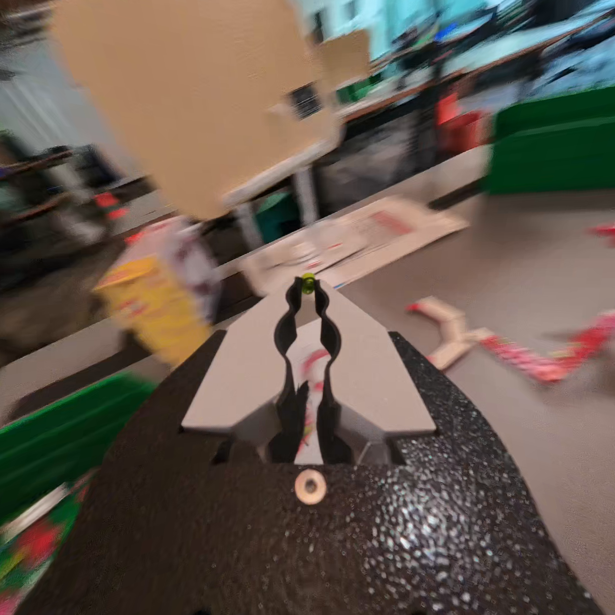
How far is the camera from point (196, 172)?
0.34 m

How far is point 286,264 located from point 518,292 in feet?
1.17

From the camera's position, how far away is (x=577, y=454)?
199mm

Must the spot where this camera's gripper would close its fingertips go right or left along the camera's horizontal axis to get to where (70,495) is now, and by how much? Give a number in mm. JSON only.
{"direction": "left", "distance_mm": 259}

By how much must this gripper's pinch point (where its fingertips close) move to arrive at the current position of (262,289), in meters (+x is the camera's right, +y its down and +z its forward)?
(-0.081, -0.018, 0.309)

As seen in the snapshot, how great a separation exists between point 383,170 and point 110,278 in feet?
10.34

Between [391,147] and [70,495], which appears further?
[391,147]

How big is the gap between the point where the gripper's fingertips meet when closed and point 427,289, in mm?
270

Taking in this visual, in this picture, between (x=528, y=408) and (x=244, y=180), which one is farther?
(x=244, y=180)

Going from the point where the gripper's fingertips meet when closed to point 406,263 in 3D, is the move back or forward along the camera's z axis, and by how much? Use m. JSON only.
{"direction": "forward", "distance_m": 0.264}

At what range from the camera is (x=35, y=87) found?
4.50 metres

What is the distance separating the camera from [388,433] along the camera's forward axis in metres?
0.06

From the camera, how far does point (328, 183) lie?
3.06 m

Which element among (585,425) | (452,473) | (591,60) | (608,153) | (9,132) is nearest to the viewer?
(452,473)

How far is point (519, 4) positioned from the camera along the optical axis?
3590 mm

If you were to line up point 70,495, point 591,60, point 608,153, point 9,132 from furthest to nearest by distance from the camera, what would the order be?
point 9,132 > point 591,60 > point 608,153 > point 70,495

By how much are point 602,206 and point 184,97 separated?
61.0 cm

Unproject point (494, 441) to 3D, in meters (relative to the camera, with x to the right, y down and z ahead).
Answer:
(0.044, 0.032, 0.061)

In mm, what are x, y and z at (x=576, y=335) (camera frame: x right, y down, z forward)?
(275, 29, 263)

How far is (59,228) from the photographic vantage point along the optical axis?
4.20 metres

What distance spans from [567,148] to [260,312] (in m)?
0.57

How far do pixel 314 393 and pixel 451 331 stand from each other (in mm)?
171

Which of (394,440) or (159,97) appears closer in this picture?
(394,440)

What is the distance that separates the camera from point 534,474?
19.8 centimetres

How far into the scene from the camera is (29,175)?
400.3cm

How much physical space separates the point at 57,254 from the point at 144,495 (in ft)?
16.18

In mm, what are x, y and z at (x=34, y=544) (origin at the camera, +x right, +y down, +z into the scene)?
(-268, 232, 252)
